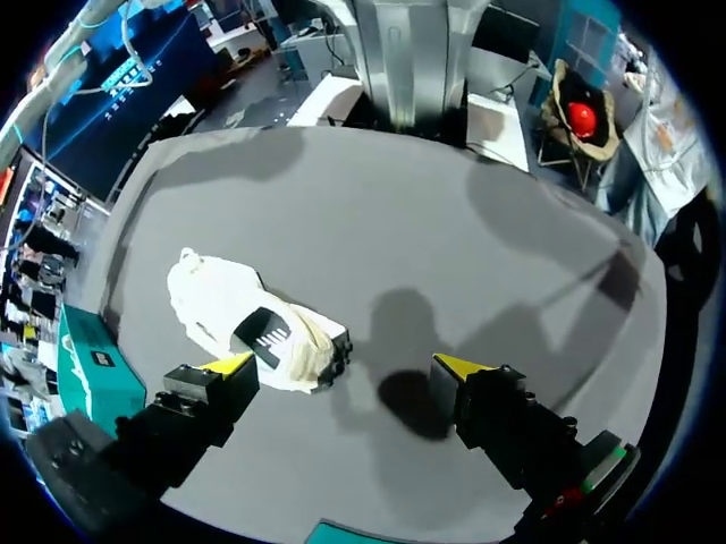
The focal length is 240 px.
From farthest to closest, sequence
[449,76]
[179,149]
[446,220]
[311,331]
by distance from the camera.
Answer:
[179,149] → [449,76] → [446,220] → [311,331]

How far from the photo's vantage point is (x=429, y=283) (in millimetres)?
281

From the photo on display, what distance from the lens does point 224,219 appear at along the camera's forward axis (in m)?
0.365

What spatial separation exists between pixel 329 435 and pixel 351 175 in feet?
1.197

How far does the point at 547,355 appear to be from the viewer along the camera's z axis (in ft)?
0.737

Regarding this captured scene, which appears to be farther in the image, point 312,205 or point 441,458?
point 312,205

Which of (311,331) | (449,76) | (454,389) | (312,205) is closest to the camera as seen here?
(454,389)

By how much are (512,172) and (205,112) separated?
10.523 ft

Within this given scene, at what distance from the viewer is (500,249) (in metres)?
0.277

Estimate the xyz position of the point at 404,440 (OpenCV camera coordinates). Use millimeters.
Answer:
(60, 203, 228)

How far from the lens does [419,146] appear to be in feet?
1.131

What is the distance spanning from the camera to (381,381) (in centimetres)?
25.6

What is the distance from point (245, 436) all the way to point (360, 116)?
96.3 centimetres

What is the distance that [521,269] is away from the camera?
0.870 feet

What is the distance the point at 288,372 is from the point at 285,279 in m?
0.167

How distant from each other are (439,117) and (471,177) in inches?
18.21

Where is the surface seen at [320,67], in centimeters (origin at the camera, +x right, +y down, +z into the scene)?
(-16.3, -98.5, 84.4)

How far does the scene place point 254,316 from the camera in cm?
25.5

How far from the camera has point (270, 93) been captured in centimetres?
182.7

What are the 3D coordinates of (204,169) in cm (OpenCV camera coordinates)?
(-33.2, -22.5, 42.4)

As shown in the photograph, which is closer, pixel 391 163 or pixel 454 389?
pixel 454 389

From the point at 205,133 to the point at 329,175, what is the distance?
1.475 ft

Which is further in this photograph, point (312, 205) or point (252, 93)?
point (252, 93)
